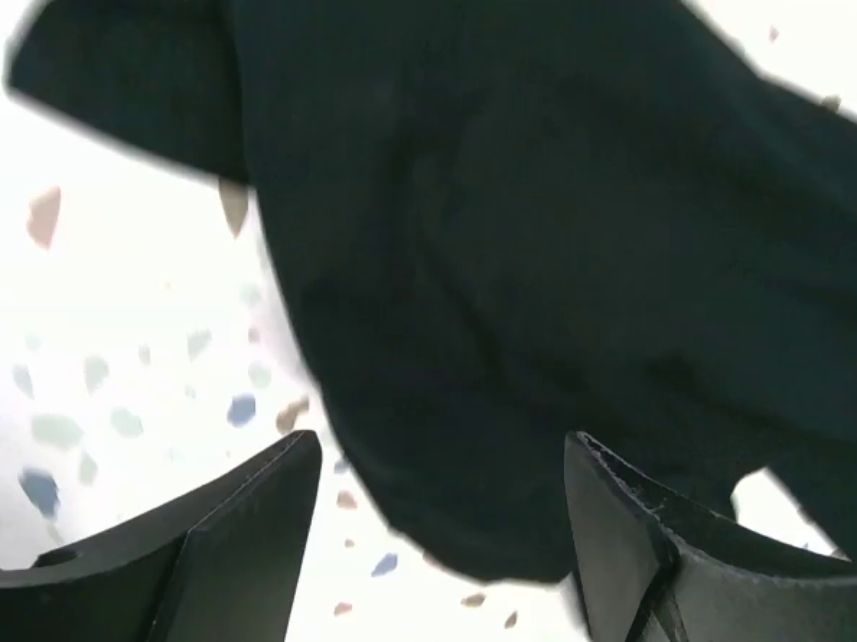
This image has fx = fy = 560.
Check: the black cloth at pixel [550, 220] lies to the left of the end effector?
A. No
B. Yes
A.
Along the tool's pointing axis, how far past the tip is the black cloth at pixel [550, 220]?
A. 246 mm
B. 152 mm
B.
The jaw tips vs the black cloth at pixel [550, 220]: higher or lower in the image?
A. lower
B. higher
A.
